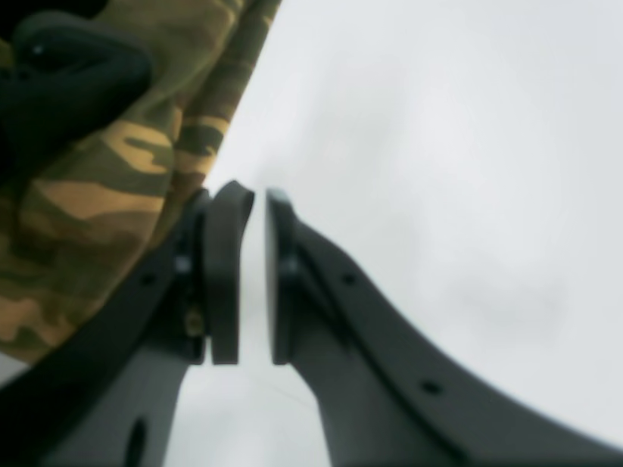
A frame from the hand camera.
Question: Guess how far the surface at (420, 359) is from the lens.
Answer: 6.5cm

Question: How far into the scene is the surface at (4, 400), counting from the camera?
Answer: 4.9cm

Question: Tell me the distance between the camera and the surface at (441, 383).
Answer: 6.1cm

